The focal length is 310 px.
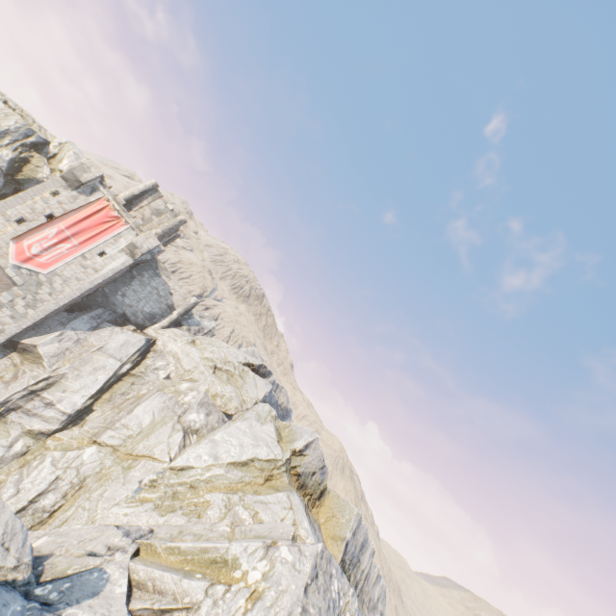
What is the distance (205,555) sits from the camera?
1288 cm

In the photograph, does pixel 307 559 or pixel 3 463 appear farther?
pixel 3 463

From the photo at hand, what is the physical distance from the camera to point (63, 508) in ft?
56.0

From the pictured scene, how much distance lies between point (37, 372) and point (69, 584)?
19227 millimetres

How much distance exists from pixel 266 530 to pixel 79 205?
96.6 feet

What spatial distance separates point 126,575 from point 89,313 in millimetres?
24057

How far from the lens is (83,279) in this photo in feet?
87.9

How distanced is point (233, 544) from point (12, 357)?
79.2 feet

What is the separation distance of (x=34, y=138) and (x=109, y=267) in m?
13.4

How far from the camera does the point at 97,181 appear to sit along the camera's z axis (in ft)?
91.1

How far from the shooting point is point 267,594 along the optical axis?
38.6 feet

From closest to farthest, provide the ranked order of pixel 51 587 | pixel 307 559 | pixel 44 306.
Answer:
1. pixel 51 587
2. pixel 307 559
3. pixel 44 306

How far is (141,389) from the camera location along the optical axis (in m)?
26.6

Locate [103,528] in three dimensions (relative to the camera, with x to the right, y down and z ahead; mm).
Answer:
(-9364, 10113, 14102)

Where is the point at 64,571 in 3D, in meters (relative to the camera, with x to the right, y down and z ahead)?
(-9.07, 9.83, 11.50)

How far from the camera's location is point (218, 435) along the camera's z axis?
71.6ft

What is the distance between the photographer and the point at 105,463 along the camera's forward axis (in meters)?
19.4

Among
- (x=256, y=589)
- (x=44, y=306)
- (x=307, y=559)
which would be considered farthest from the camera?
(x=44, y=306)

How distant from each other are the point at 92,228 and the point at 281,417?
30947 millimetres

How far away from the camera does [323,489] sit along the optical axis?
24453 mm

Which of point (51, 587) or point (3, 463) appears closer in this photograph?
point (51, 587)

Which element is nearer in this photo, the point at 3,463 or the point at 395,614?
the point at 3,463

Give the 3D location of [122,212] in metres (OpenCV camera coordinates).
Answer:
(-17.16, -8.87, 28.53)
